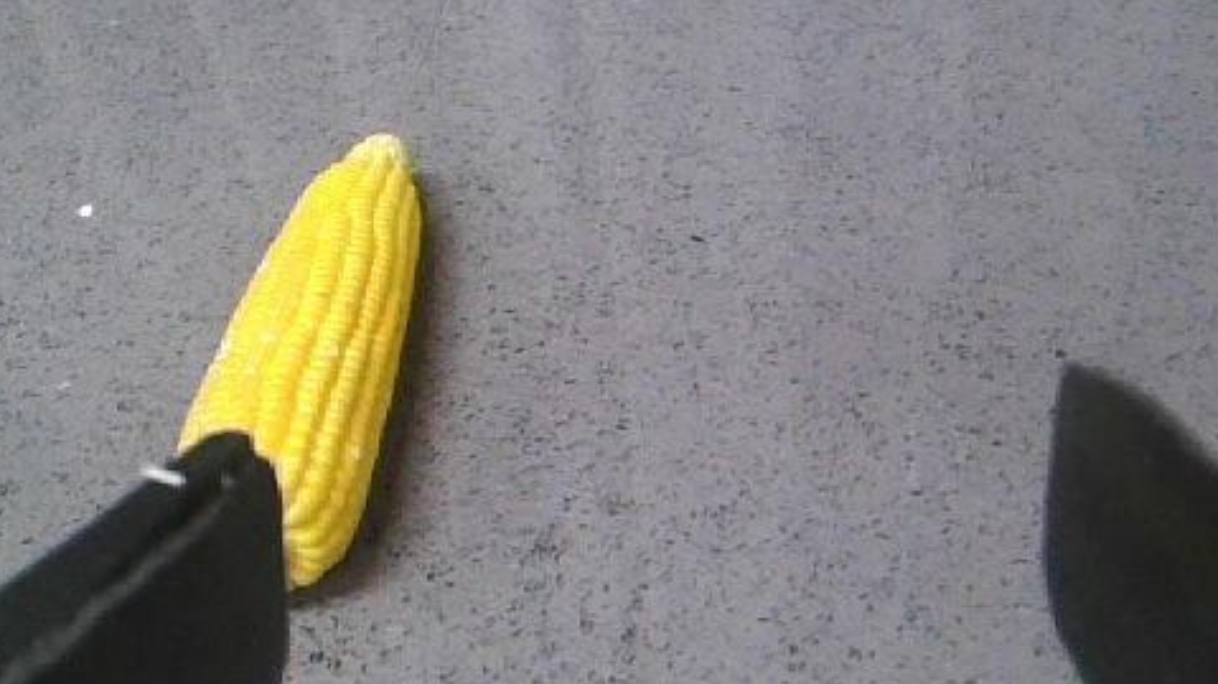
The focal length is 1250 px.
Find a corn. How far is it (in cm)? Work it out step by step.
Position in the image: (303, 375)
Endpoints: (226, 329), (395, 375)
Size in pixels = sqrt((395 - 226)^2 + (375 - 329)^2) = 175 px
True size ≈ 4.9 cm
Distance = focal length * true size / size in pixels = 1250 * 4.9 / 175 = 35.0 cm
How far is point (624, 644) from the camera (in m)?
0.318
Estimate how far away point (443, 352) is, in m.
0.404
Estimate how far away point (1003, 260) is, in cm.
42.5
